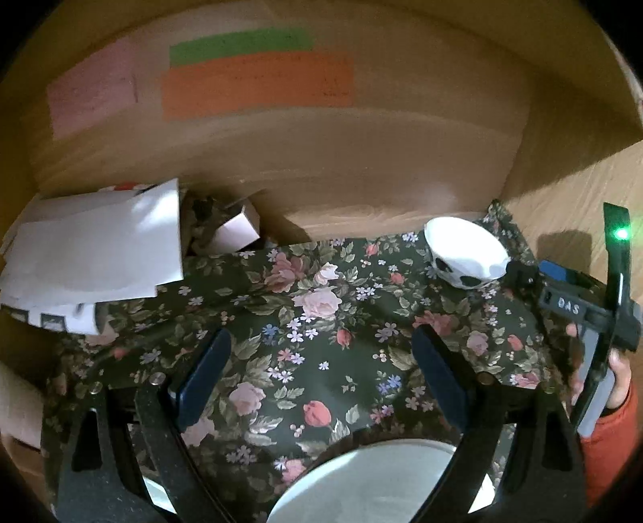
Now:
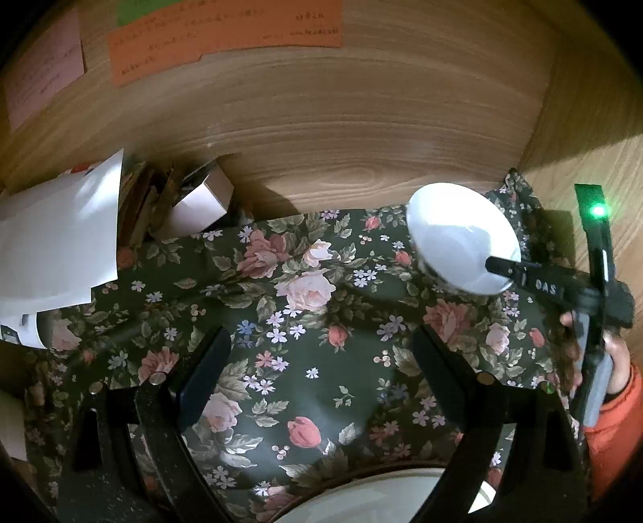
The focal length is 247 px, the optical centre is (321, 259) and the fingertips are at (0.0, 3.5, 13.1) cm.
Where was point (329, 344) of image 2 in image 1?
[337, 344]
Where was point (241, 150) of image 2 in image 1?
[268, 187]
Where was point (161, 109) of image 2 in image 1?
[204, 147]
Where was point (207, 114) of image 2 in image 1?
[242, 155]
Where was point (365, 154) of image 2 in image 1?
[367, 193]
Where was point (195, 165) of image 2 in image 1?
[232, 198]
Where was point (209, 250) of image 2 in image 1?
[244, 266]
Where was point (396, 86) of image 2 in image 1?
[393, 137]
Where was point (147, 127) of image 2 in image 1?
[190, 160]
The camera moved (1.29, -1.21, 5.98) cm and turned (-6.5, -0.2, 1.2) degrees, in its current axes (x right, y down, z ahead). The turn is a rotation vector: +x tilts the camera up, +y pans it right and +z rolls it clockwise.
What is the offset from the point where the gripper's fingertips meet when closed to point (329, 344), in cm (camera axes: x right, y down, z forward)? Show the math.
Same point in image 1: (337, 344)
Lens distortion: small
Corrected for the turn = (337, 344) rotated by (6.5, 0.2, -1.2) degrees = (339, 313)
Shift in y = 313 - 344 = -31 px
Pixels from centre = 313 - 259 = 54 px
Depth = (focal length * move down - pixels from centre * move ahead) / shift = (247 * (-1.21) - 54 * 5.98) / (-31) = (-298.87 - 322.92) / (-31) = -621.79 / (-31) = 20.1 cm
Right of the camera ≈ 0.7 cm
Down from the camera ≈ 7.3 cm
From the fingertips = (right, down, depth) - fingertips = (0.7, 7.3, 20.1) - (0.0, 3.5, 13.1) = (0.7, 3.8, 7.0) cm
Would closing now pinch that exact spot? no
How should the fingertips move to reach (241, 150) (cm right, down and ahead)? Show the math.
Same point in image 1: (268, 187)
Lens distortion: too large to triangulate
Depth ≈ 22.0 cm
Right of the camera ≈ -8.0 cm
Down from the camera ≈ -10.8 cm
From the fingertips = (right, down, depth) - fingertips = (-8.0, -10.8, 22.0) - (0.0, 3.5, 13.1) = (-8.0, -14.3, 8.9) cm
Would closing now pinch that exact spot? no
